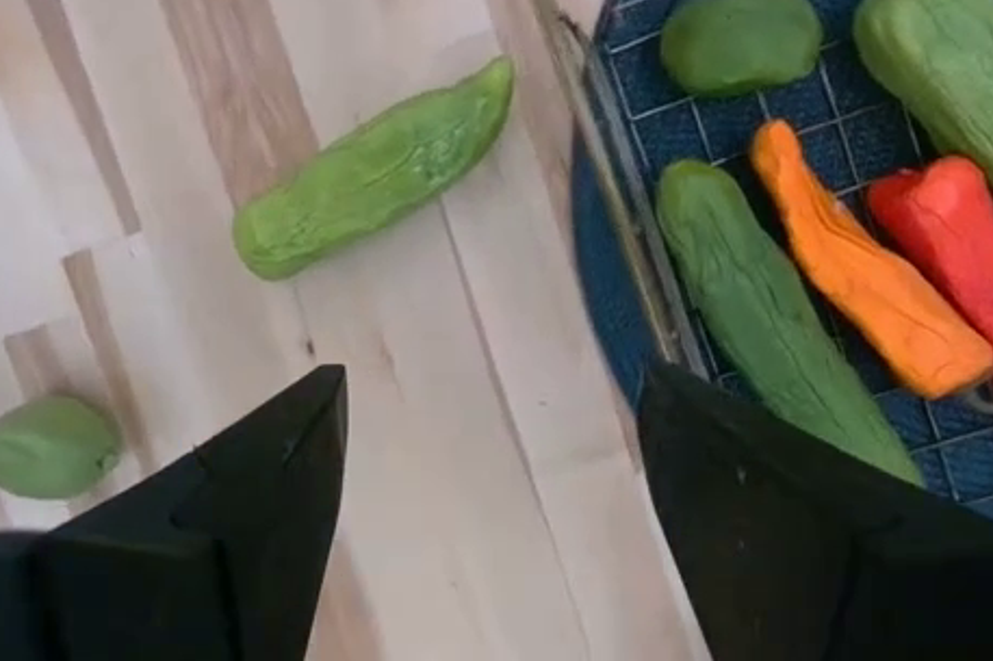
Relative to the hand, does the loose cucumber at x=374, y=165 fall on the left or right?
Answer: left
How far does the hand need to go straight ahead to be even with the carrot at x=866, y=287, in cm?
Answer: 14.7
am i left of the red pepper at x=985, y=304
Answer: Yes
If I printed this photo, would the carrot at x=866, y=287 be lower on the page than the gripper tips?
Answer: No
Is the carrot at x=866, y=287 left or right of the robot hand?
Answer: right
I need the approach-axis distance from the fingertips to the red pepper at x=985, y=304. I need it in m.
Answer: 0.141
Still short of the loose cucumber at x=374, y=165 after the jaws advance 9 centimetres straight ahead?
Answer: Yes
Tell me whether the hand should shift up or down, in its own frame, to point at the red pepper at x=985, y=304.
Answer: down
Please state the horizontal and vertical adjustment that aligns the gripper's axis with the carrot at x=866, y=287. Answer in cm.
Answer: right: 15.1; down: 4.0
